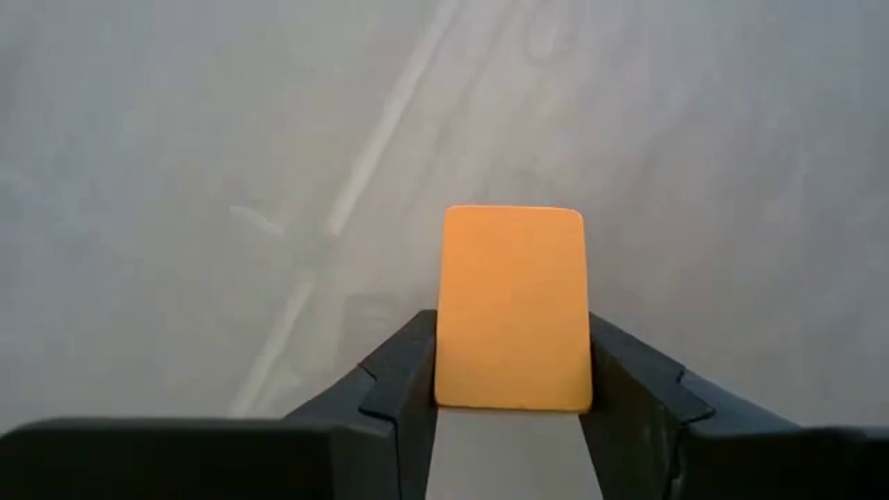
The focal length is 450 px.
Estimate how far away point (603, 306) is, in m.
0.154
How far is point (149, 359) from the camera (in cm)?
16.1
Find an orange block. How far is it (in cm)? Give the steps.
Position in the image: (514, 365)
Edge pixels: (512, 409), (518, 207)
Size in pixels = √((518 − 512)² + (409 − 207)²) = 202 px
True size ≈ 4.0 cm
Distance from the camera = focal length × true size ÷ size in pixels = 450 × 4.0 ÷ 202 = 8.9 cm
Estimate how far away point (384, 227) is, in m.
0.158
